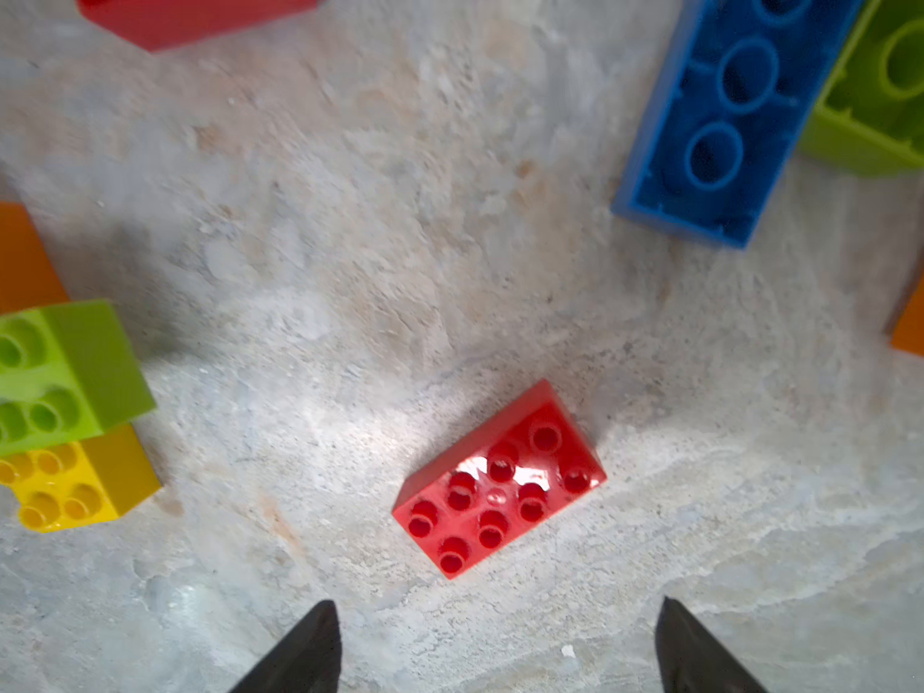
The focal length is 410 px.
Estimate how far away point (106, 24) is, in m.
0.096
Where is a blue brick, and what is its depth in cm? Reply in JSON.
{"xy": [749, 62], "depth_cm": 9.4}
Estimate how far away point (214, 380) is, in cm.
14.1
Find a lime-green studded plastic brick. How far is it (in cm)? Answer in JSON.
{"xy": [35, 377], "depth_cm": 10.4}
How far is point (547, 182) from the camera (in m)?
0.118
